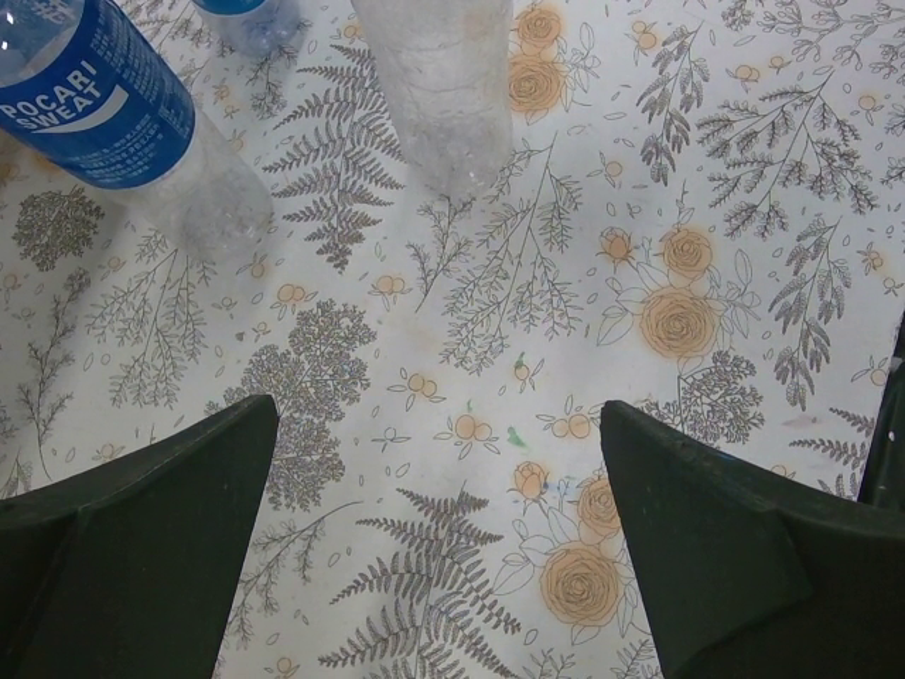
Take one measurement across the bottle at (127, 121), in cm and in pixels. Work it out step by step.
Actual span: about 6.1 cm
Edges: (86, 183), (165, 66)
Span in the image = sqrt((165 - 86)^2 + (183 - 66)^2) = 141 px
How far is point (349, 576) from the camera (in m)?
0.293
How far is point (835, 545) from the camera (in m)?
0.062
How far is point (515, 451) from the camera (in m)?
0.297
